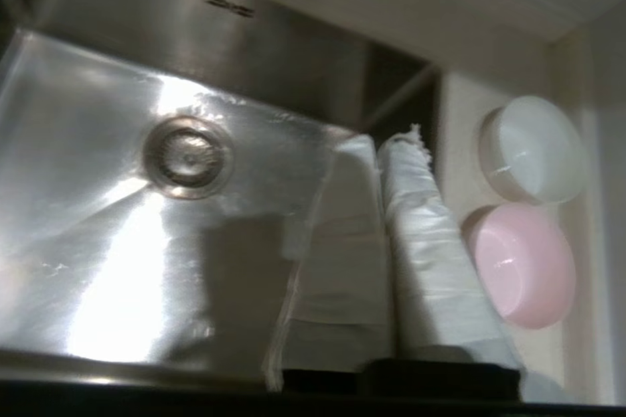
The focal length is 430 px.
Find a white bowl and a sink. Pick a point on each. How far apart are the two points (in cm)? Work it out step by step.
White bowl: at (533, 149), depth ≈ 47.3 cm
Sink: at (72, 237), depth ≈ 51.0 cm
Offset in the image plane ≈ 54.1 cm
Depth offset = 51.0 - 47.3 = 3.7 cm
Total distance = √(offset in the image plane² + depth offset²) = √(54.1² + 3.7²) = 54.2 cm
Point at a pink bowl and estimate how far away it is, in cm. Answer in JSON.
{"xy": [523, 263], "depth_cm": 45.1}
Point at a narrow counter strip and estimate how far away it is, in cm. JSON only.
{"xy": [456, 116], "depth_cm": 50.2}
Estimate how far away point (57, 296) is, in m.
0.487
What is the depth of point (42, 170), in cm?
51.7
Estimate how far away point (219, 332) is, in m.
0.529
